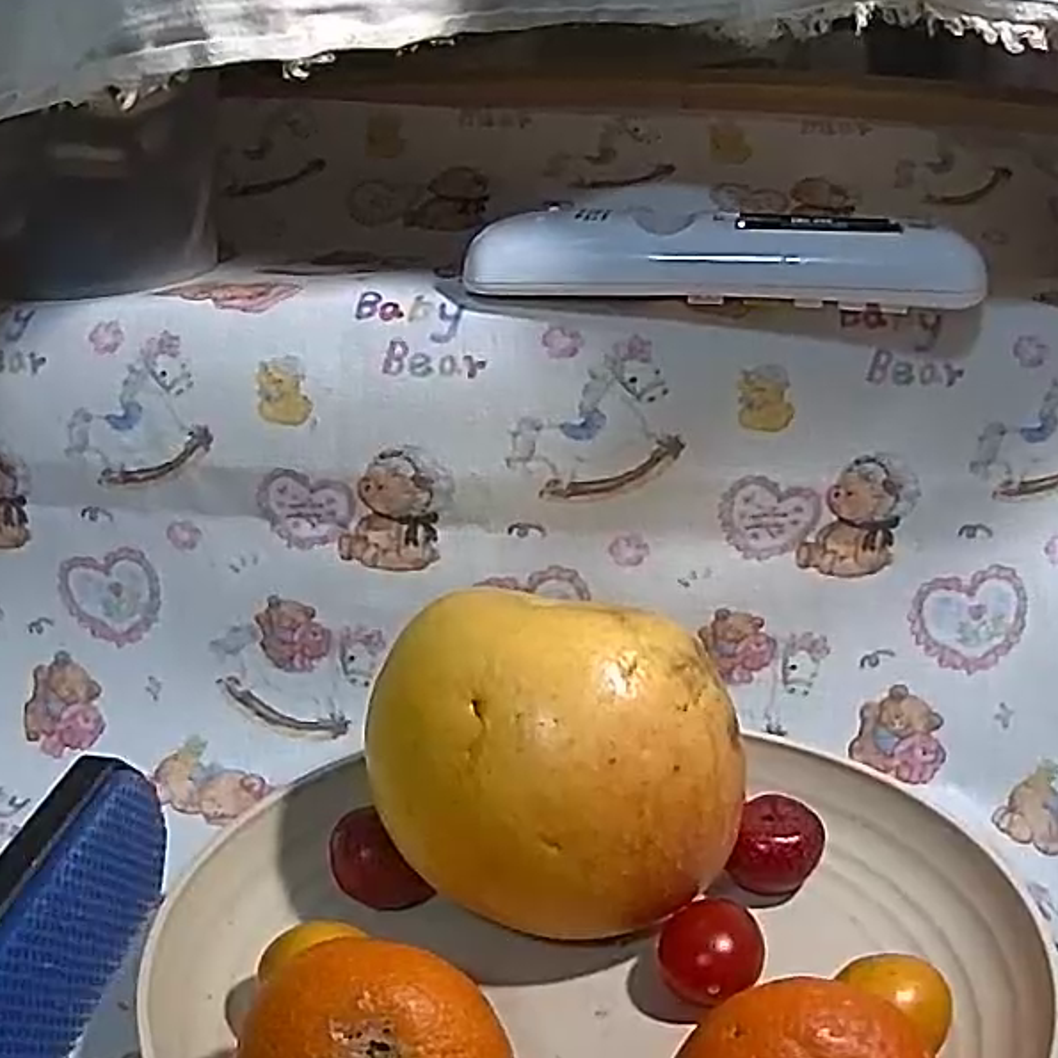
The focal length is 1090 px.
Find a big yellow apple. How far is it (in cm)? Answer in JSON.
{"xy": [555, 769], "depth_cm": 21.5}
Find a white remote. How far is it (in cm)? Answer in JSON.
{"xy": [644, 239], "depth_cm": 28.2}
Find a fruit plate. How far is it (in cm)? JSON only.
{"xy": [596, 1025], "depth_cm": 21.5}
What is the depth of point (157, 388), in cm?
28.9
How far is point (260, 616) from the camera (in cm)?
31.2
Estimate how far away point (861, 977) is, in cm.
20.0
